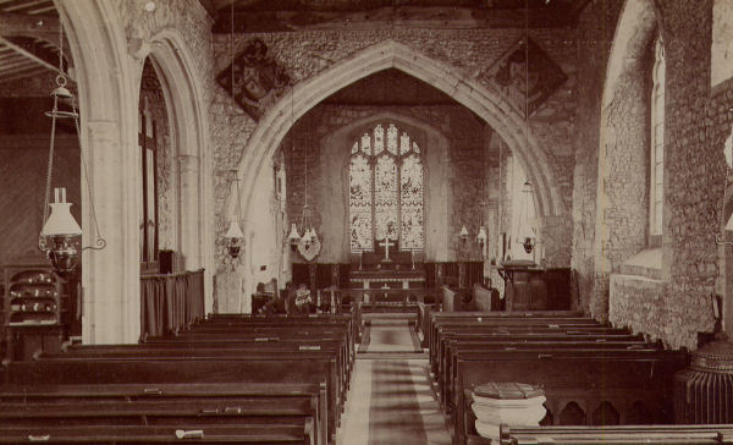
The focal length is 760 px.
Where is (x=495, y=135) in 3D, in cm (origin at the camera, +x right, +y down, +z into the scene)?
(309, -209, 1822)

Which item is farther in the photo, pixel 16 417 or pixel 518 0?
pixel 518 0

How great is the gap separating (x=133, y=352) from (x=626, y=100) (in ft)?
25.3

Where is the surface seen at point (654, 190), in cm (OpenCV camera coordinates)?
(404, -45, 1068)

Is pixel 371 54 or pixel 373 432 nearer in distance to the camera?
pixel 373 432

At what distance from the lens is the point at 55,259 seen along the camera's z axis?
535 centimetres

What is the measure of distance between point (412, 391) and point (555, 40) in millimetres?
7145

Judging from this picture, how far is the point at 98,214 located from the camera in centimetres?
816

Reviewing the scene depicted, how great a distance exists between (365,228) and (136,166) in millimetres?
12364

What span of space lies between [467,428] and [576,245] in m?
7.27

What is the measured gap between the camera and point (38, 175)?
11914 mm

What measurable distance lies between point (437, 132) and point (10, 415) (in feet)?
54.2

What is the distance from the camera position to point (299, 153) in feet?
65.6

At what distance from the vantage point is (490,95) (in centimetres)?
1301

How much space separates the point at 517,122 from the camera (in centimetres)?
1301

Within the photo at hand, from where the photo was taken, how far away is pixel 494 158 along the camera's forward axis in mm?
19078

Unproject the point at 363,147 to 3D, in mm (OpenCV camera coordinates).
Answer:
(-83, -2030, 20562)

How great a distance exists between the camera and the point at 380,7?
1288 centimetres

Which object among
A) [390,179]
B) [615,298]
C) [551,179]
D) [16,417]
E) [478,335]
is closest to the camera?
[16,417]

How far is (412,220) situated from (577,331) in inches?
501

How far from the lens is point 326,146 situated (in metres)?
20.1

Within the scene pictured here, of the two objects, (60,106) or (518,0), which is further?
(518,0)

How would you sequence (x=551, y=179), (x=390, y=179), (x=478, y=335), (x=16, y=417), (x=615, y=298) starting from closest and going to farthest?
(x=16, y=417), (x=478, y=335), (x=615, y=298), (x=551, y=179), (x=390, y=179)
